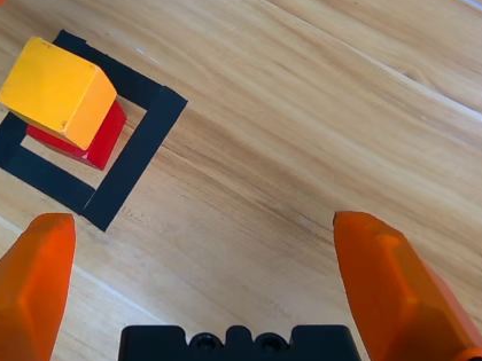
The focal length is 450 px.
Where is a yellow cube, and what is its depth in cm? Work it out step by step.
Position in the image: (57, 91)
Edges: (12, 69), (104, 115)
Size in the image = sqrt((104 - 12)^2 + (115 - 69)^2) = 103 px
Physical size: about 5.1 cm
Depth = focal length * physical size / size in the image = 450 * 5.1 / 103 = 22.3 cm
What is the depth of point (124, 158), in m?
0.296
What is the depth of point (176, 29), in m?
0.305
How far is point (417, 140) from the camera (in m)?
0.287
